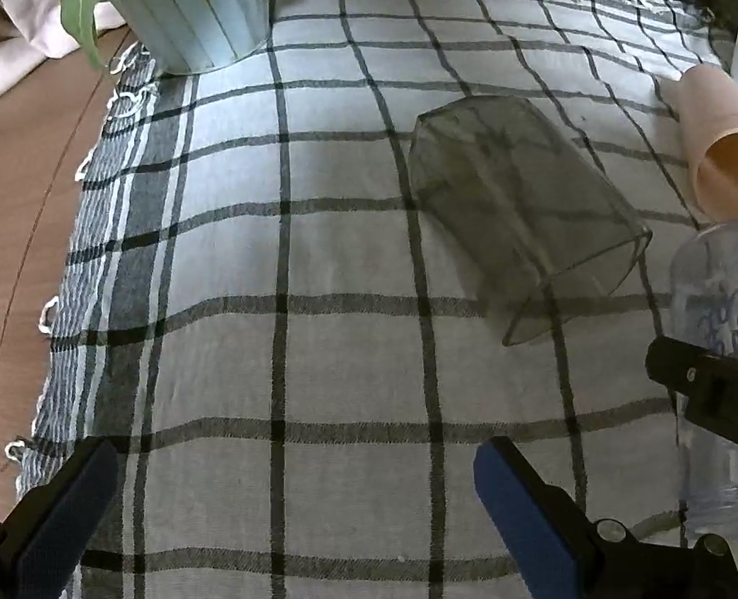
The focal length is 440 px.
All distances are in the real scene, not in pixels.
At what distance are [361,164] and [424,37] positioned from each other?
14.5cm

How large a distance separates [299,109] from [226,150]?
0.170 feet

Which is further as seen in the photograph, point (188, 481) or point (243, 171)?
point (243, 171)

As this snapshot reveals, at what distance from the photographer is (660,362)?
14.8 cm

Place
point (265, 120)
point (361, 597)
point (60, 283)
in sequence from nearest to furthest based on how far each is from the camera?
point (361, 597) → point (60, 283) → point (265, 120)

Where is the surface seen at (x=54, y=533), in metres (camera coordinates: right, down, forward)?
(-0.059, 0.046, 0.058)

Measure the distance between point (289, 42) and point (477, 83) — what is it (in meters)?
0.14

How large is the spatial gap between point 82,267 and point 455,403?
199mm

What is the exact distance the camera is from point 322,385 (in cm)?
16.8

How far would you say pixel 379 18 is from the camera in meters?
0.29

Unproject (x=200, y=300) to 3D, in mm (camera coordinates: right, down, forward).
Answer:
(-75, 0, 184)

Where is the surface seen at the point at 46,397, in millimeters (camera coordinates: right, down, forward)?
(-154, 48, 164)

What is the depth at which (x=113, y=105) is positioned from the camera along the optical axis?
26.1 centimetres

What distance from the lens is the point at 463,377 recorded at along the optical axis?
0.557 feet

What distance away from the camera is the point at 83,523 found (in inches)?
2.76

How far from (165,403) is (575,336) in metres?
0.18

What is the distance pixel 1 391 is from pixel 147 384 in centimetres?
10.3

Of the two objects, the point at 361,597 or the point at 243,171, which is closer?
the point at 361,597

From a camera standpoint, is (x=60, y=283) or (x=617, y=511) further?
(x=60, y=283)

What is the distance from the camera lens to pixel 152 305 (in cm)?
18.4

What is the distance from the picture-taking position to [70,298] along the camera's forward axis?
7.41 inches

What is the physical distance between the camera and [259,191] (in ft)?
0.70

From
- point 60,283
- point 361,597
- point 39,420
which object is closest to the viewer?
point 361,597
